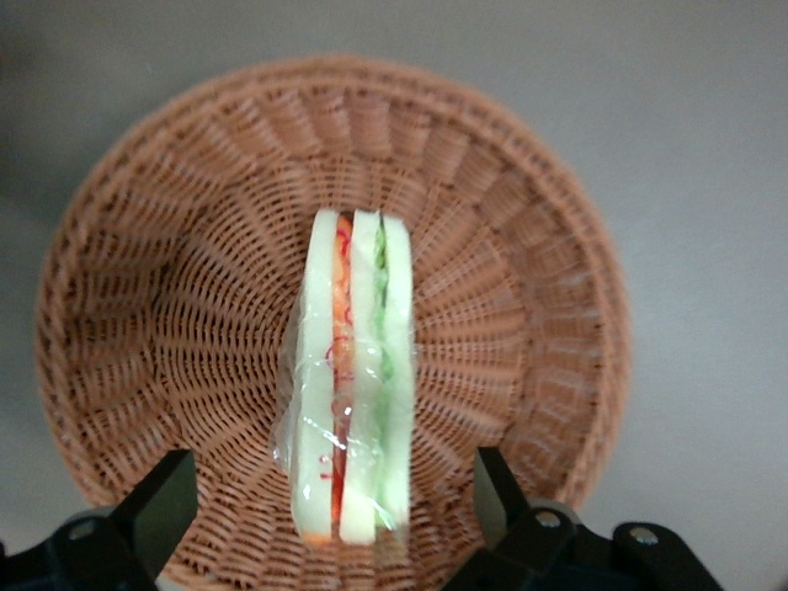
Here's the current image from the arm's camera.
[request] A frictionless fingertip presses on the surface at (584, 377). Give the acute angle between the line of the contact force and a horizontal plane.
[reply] ~32 deg
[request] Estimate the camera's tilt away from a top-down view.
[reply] ~9 deg
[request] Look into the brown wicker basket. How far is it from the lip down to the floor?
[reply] ~4.6 centimeters
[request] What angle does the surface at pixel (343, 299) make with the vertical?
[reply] ~59 deg
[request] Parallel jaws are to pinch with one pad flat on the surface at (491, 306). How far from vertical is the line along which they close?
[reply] ~2 deg
